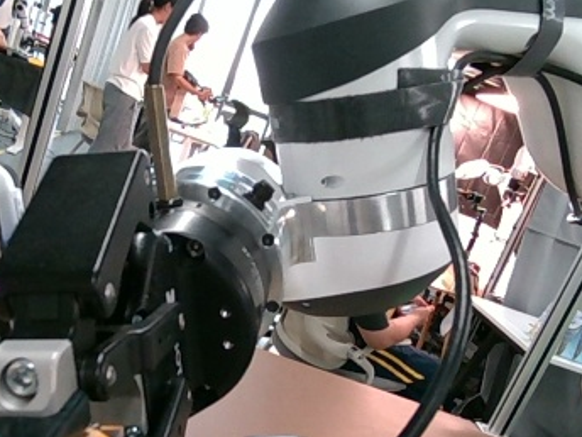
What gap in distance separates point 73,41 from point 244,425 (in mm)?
843

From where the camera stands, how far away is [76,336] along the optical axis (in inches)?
6.37

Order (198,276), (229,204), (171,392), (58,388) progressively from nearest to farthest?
(58,388) → (171,392) → (198,276) → (229,204)

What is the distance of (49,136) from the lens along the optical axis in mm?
1367

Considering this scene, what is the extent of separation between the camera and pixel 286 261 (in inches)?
14.05

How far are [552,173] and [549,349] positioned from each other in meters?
1.255

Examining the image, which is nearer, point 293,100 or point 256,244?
point 256,244

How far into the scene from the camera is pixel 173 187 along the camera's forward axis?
0.294m

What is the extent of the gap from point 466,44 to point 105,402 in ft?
0.958

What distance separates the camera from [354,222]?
0.354 metres

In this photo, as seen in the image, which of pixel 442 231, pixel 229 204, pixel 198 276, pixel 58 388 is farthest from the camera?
pixel 442 231

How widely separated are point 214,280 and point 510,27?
0.229m

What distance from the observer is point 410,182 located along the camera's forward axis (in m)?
0.352

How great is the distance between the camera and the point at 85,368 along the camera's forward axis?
0.162 metres

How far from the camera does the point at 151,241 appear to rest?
0.214 metres

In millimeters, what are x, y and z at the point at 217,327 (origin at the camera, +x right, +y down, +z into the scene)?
(-33, 48, 286)

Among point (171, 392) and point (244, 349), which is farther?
point (244, 349)

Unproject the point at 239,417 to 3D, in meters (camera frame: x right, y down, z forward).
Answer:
(-0.092, 0.354, 1.140)

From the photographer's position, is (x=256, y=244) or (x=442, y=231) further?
(x=442, y=231)

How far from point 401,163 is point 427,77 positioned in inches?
1.74

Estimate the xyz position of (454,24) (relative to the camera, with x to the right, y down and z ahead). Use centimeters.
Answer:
(8.5, -10.2, 36.7)

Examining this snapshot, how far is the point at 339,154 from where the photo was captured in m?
0.351

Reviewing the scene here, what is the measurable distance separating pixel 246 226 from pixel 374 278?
9.0cm
